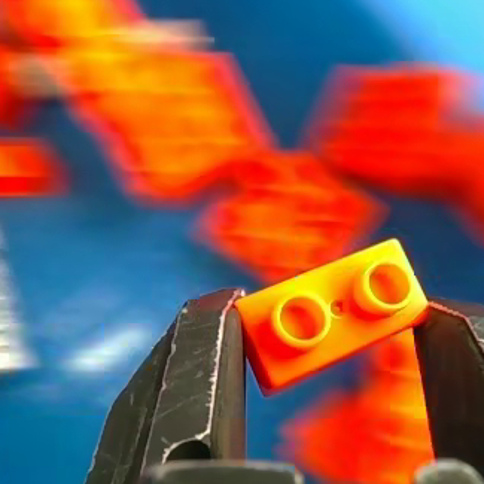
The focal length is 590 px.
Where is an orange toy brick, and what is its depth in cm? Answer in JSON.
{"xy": [332, 313], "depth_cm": 10.0}
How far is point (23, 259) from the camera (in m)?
0.17
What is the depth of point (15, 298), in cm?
16.8
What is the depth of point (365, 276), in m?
0.10
